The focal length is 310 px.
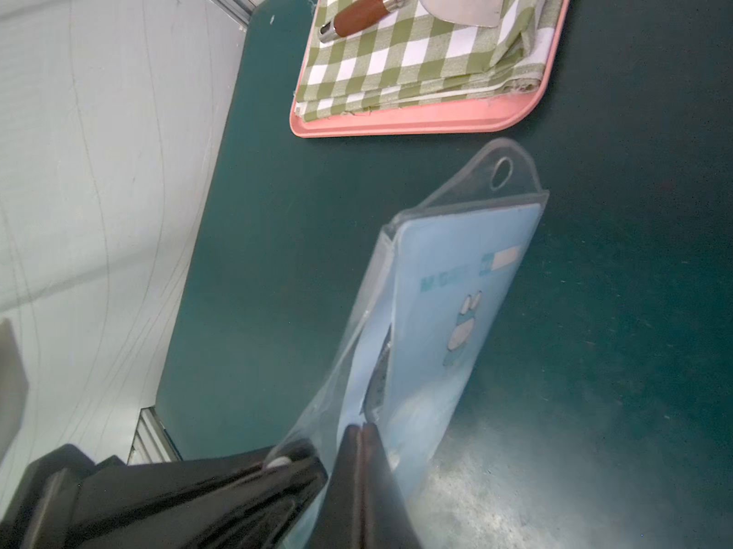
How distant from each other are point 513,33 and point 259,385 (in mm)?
432

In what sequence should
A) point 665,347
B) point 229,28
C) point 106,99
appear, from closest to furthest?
point 665,347
point 106,99
point 229,28

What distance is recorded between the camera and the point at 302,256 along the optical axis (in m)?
0.380

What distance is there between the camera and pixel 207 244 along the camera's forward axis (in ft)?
1.776

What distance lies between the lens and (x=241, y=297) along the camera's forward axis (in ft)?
1.479

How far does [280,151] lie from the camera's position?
44.3 cm

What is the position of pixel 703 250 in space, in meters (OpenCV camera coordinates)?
(0.188, -0.012, 0.178)

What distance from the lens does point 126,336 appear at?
54.1cm

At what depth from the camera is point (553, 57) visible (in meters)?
0.232

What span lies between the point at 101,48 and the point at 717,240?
0.684 metres

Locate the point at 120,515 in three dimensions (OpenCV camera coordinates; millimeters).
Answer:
(-66, 60, 81)

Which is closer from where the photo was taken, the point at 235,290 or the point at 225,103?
the point at 235,290

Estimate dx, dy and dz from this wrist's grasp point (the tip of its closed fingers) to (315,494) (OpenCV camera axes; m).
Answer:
(-0.015, 0.024, 0.013)

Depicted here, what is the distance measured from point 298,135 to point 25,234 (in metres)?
0.408

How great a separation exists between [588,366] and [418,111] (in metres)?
0.244

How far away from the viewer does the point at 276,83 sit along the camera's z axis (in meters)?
0.475

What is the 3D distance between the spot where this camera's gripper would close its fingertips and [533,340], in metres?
0.173

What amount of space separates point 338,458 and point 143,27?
63.3cm

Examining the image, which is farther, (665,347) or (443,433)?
(443,433)

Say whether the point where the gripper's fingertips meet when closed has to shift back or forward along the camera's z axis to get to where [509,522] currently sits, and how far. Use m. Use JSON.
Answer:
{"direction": "forward", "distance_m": 0.119}

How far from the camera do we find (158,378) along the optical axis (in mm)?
607

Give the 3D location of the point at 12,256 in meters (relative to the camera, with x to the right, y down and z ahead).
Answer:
(-0.493, -0.023, 0.411)

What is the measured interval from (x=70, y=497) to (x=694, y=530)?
27.4 centimetres

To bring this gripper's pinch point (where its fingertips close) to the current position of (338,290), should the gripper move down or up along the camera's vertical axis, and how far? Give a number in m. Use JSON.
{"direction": "up", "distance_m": 0.033}

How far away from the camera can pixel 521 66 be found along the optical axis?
242 millimetres

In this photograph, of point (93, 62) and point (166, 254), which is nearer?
point (93, 62)

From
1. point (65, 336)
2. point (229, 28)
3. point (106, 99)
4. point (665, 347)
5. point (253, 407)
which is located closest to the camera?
point (665, 347)
